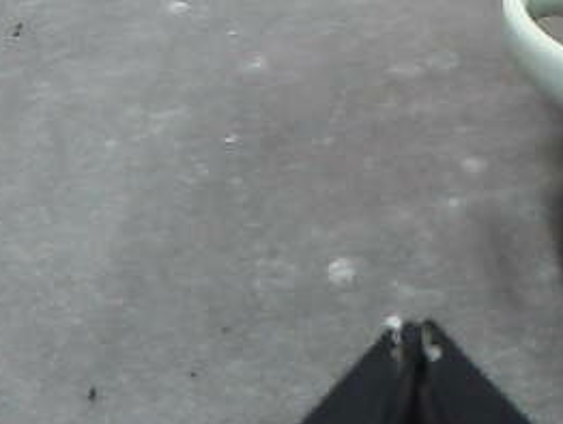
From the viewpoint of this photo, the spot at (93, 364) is 31 centimetres away.
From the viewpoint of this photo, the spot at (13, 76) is 46 centimetres away.
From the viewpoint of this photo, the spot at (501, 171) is 36 centimetres away.
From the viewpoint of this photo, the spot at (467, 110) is 40 centimetres away.
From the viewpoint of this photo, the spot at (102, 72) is 46 centimetres away.
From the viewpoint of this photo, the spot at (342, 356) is 30 centimetres away.
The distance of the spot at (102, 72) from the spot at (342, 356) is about 22 centimetres.
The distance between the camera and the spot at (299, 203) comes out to 36 centimetres.
